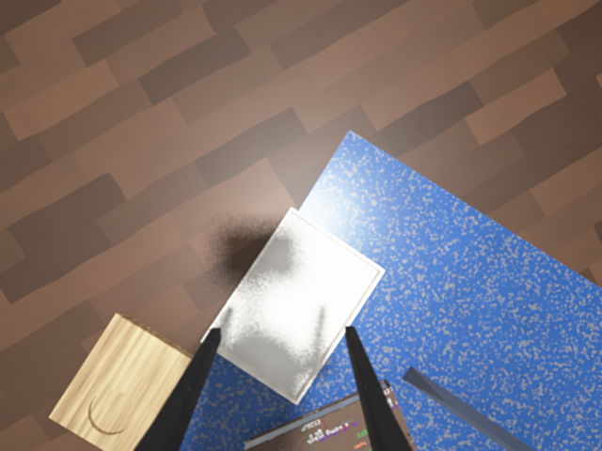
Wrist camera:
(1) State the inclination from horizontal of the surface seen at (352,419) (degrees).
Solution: 0
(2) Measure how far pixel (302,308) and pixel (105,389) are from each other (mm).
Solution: 158
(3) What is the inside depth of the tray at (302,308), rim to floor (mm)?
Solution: 9
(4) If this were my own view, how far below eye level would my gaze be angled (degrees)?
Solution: 87
